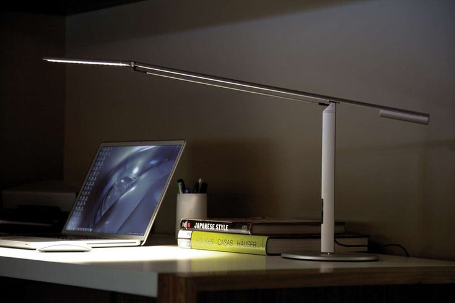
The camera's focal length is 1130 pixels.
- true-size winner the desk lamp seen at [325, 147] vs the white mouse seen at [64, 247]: the desk lamp
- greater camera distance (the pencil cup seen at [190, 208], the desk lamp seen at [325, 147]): the pencil cup
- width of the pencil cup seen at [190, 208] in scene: 0.09 meters
